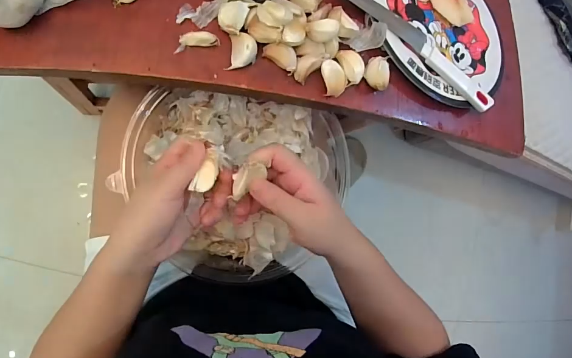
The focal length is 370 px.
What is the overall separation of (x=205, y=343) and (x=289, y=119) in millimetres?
247

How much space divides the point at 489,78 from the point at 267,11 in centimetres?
26.9

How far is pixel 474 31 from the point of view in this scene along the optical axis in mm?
391

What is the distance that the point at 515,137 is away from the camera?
0.40 metres

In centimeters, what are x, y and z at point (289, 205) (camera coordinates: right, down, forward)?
(0.3, 2.2, 31.3)

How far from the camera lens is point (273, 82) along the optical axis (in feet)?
1.09

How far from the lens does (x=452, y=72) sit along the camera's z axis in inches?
14.05

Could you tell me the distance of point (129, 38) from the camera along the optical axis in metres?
0.30

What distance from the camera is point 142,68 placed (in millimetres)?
302

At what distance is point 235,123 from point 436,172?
0.87 meters

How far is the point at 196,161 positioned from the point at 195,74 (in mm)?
78

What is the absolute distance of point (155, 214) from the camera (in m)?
0.29

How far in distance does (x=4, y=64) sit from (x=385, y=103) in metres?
0.37

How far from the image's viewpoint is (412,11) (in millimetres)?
373

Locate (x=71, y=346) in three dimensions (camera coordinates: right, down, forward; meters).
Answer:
(-0.187, 0.149, 0.268)

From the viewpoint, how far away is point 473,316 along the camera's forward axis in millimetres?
1278

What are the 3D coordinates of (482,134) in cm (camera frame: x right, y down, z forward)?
(23.0, -5.4, 39.1)
